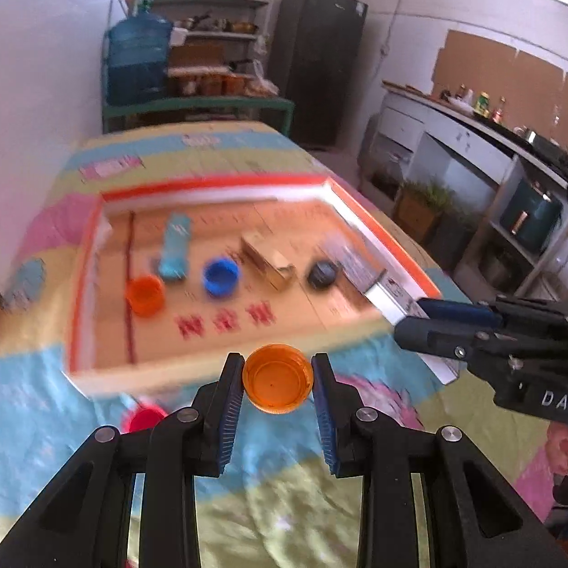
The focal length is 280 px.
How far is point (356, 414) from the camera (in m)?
0.076
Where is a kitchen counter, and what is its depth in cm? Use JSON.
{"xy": [458, 127], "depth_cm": 90.8}
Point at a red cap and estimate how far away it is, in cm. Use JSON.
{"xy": [145, 421], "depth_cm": 13.8}
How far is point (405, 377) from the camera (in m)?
0.199
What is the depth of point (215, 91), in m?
0.946
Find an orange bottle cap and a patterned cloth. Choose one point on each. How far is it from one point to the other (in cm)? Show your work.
Orange bottle cap: at (277, 380), depth ≈ 11.5 cm
Patterned cloth: at (267, 486), depth ≈ 13.2 cm
Offset in the image plane ≈ 7.5 cm
Depth offset = 13.2 − 11.5 = 1.7 cm
Straight-line distance = √(offset in the image plane² + depth offset²) = √(7.5² + 1.7²) = 7.7 cm
